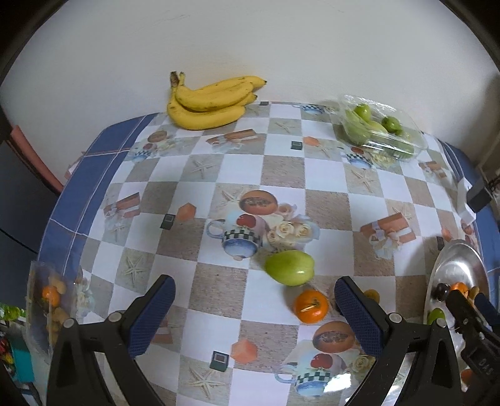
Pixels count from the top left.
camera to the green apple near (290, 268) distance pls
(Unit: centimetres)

18.7 cm from the camera.

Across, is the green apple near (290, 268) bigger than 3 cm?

Yes.

